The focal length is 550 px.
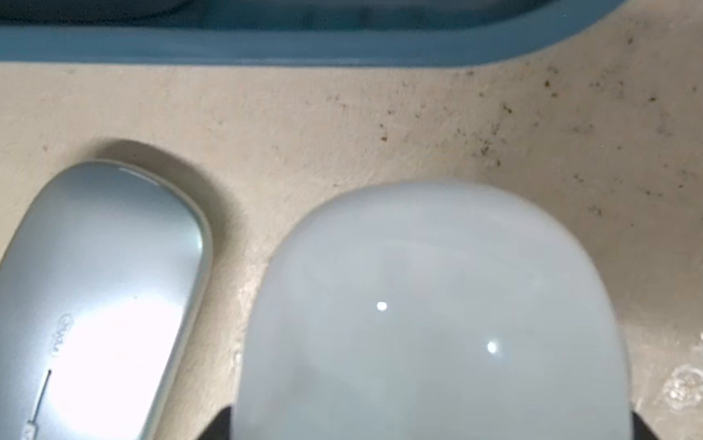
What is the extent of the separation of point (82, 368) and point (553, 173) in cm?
14.3

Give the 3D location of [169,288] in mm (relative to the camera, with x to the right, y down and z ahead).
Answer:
(-50, 16, 170)

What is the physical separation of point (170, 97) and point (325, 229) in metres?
0.110

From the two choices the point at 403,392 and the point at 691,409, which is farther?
the point at 691,409

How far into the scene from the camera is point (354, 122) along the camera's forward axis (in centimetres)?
16.2

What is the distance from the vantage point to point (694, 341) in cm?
15.0

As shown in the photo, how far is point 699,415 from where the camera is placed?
154mm

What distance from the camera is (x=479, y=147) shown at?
0.154 m

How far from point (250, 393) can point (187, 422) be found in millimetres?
125

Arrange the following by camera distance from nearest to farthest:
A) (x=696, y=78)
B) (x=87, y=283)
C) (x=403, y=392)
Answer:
(x=403, y=392), (x=696, y=78), (x=87, y=283)

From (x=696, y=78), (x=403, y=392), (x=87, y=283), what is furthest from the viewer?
(x=87, y=283)

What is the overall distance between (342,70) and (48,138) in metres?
0.098

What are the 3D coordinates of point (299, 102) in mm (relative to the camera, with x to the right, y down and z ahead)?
(-15, -33, 165)

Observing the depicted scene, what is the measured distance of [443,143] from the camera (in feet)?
0.514

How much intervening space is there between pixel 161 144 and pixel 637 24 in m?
0.144

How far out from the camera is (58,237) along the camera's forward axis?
17.3 cm

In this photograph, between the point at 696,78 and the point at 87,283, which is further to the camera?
the point at 87,283

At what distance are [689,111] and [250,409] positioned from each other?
0.129m

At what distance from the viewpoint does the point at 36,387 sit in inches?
7.06

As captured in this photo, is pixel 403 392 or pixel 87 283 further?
pixel 87 283

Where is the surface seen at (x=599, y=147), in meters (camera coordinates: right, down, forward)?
(0.070, -0.019, 0.146)

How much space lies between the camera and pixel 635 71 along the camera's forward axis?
139 millimetres

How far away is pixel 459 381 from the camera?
78 mm
